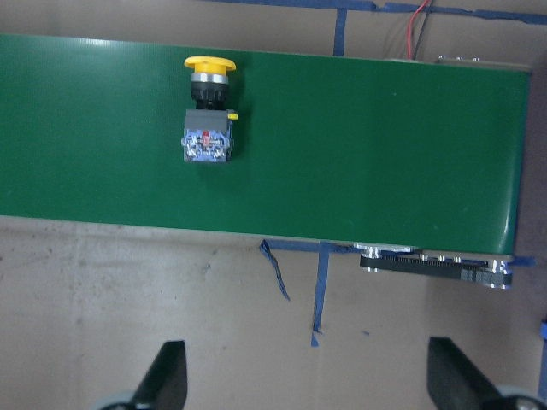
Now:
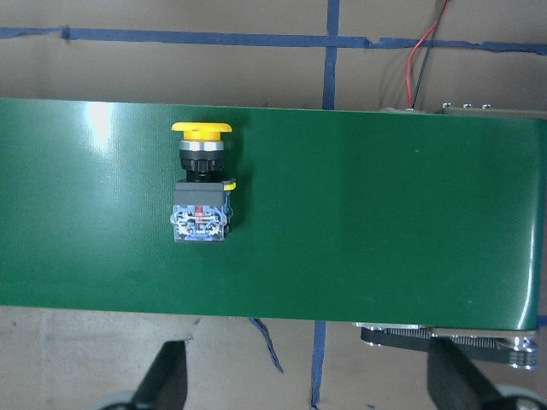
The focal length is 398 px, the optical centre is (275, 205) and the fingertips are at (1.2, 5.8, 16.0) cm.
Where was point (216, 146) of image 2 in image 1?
[222, 79]
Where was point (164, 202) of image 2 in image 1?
[177, 130]
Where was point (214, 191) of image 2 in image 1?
[220, 118]
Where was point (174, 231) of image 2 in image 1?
[184, 153]
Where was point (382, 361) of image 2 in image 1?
[378, 291]
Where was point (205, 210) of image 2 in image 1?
[211, 134]
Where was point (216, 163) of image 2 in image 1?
[222, 94]
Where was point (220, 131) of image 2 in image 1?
[226, 65]
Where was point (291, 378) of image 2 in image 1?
[296, 305]
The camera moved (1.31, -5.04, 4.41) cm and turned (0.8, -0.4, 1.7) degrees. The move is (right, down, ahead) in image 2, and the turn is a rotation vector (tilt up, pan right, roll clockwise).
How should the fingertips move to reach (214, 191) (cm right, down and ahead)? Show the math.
Match in image 1: (220, 118)
Lens distortion: small
With the camera's turn undone = (220, 118) rotated by (-0.8, 0.4, -1.7) degrees = (221, 126)
Disparity in y = 126 - 191 = -65 px
Pixels from centre = 126 - 205 = -79 px
Depth = (focal length * move down - pixels from centre * move ahead) / disparity = (398 * (-5.04) - (-79) * 4.41) / (-65) = (-2005.92 - (-348.39)) / (-65) = -1657.53 / (-65) = 25.5 cm
Right of the camera = (x - centre x) * depth / focal length = (214 - 275) * 25.5 / 398 = -3.9 cm
Down from the camera = (y - centre y) * depth / focal length = (191 - 205) * 25.5 / 398 = -0.9 cm
From the fingertips = (right, down, depth) - fingertips = (-3.9, -0.9, 25.5) - (1.2, 5.8, 16.0) = (-5.1, -6.7, 9.5) cm
Between the fingers? no
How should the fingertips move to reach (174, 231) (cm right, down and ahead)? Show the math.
Match in image 1: (184, 153)
Lens distortion: small
With the camera's turn undone = (184, 153) rotated by (-0.8, 0.4, -1.7) degrees = (186, 161)
Disparity in y = 161 - 231 = -70 px
Pixels from centre = 161 - 205 = -44 px
Depth = (focal length * move down - pixels from centre * move ahead) / disparity = (398 * (-5.04) - (-44) * 4.41) / (-70) = (-2005.92 - (-194.04)) / (-70) = -1811.88 / (-70) = 25.9 cm
Right of the camera = (x - centre x) * depth / focal length = (174 - 275) * 25.9 / 398 = -6.6 cm
Down from the camera = (y - centre y) * depth / focal length = (231 - 205) * 25.9 / 398 = 1.7 cm
From the fingertips = (right, down, depth) - fingertips = (-6.6, 1.7, 25.9) - (1.2, 5.8, 16.0) = (-7.8, -4.1, 9.9) cm
Between the fingers? no
